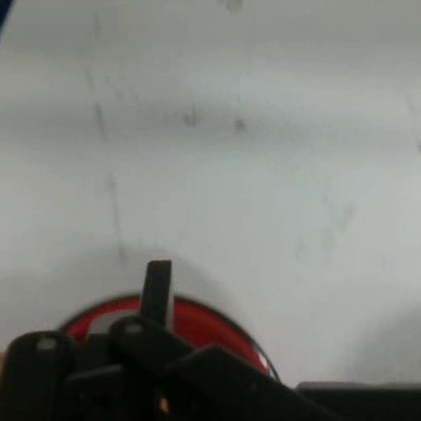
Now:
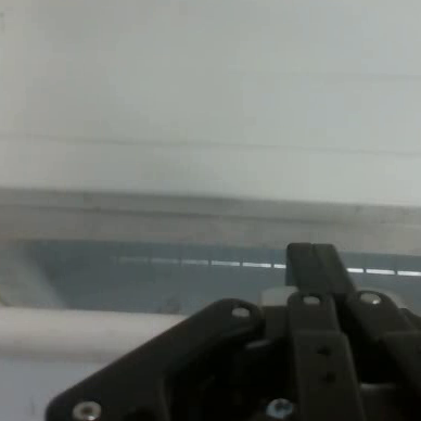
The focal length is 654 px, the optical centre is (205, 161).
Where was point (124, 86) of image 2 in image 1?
out of view
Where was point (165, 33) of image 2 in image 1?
out of view
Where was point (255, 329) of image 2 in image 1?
moved
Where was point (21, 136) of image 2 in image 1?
out of view
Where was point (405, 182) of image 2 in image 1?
out of view
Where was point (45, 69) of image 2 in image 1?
out of view
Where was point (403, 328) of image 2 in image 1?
on the gripper
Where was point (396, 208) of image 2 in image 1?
out of view
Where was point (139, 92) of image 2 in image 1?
out of view
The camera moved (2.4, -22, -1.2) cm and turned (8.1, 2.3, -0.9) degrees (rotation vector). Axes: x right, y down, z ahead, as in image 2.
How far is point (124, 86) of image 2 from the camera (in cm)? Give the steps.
In image 1: out of view, so can't triangulate
Estimated depth ≈ 25.3 cm
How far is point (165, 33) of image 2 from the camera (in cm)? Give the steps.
In image 1: out of view, so can't triangulate
Estimated depth ≈ 26.3 cm
